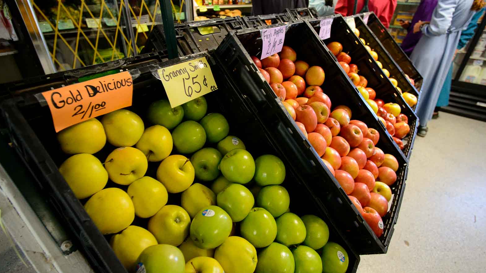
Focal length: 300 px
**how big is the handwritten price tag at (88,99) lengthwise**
about 13.9 centimetres

